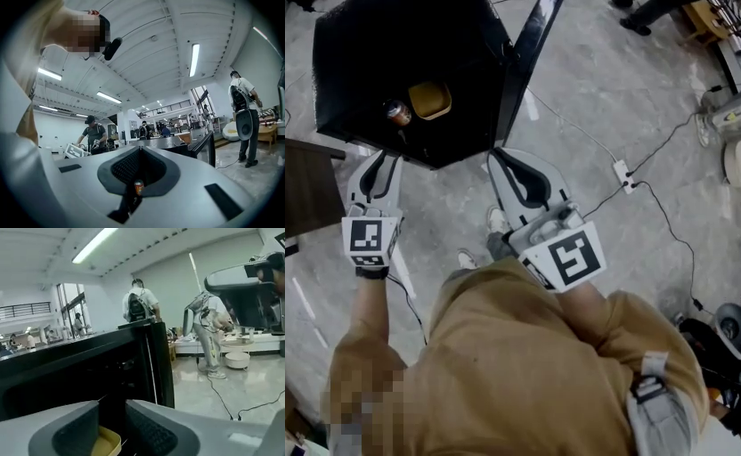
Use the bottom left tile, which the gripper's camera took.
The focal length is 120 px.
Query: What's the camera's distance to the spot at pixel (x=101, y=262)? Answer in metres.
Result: Approximately 2.849 metres.
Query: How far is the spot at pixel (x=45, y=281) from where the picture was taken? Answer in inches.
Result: 89.7 inches from the camera.
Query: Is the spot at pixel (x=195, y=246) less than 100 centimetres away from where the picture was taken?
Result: No.
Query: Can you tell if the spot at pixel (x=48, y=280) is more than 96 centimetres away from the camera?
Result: Yes.
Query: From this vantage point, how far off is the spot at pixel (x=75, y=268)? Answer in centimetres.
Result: Roughly 264.8 centimetres.
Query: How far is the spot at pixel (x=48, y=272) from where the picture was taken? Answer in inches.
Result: Approximately 83.4 inches.
